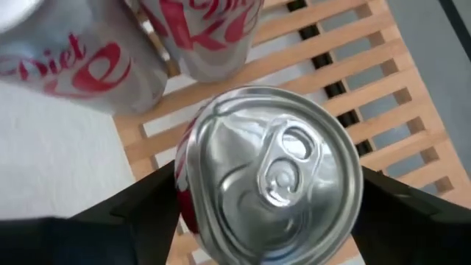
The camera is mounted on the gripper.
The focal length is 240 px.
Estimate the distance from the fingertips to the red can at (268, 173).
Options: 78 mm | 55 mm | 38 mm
38 mm
